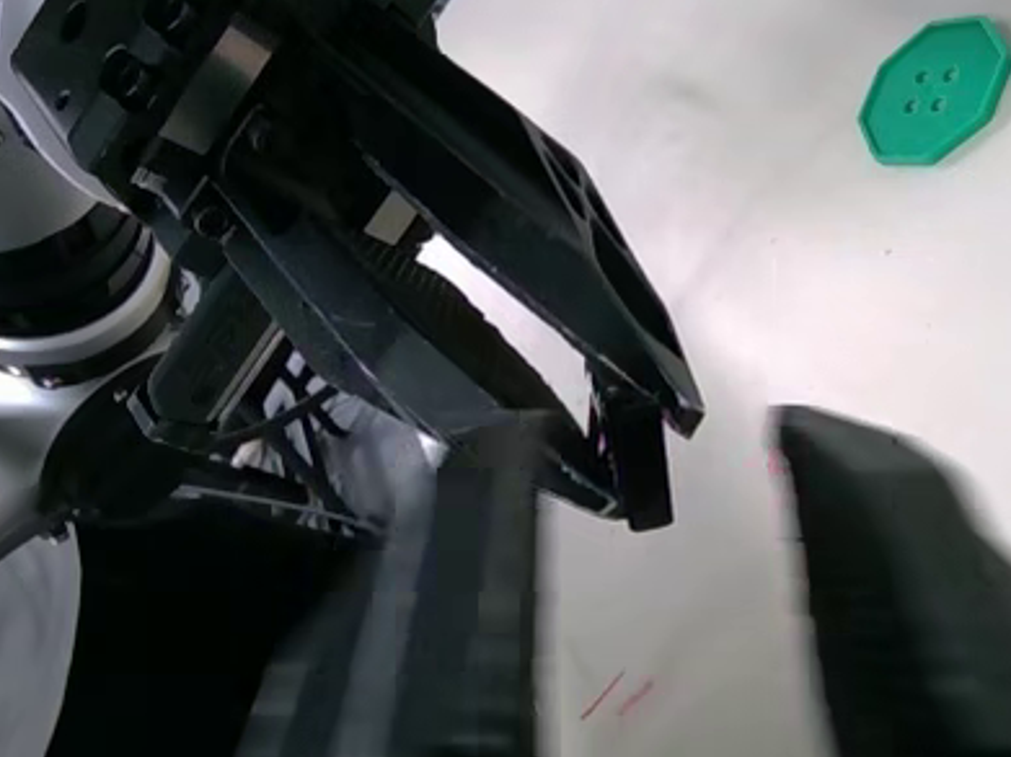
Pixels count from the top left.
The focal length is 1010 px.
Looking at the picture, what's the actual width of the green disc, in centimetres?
4.4
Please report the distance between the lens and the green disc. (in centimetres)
27.9
